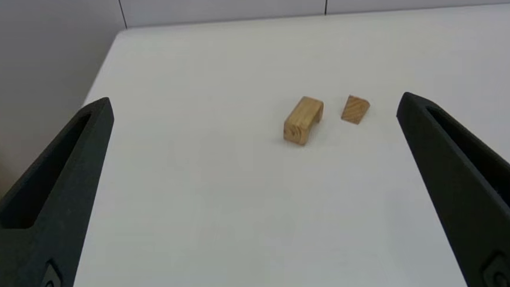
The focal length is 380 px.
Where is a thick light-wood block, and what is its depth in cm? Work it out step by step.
Pixel: (306, 114)
Opposite edges: (289, 141), (315, 99)
Span in pixels = √((315 - 289)² + (141 - 99)²) = 49 px
True span ≈ 6.5 cm
Depth = focal length · true span / span in pixels = 380 · 6.5 / 49 = 50.4 cm
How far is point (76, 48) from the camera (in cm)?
79.1
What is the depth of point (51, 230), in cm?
7.6
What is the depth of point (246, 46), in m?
0.669
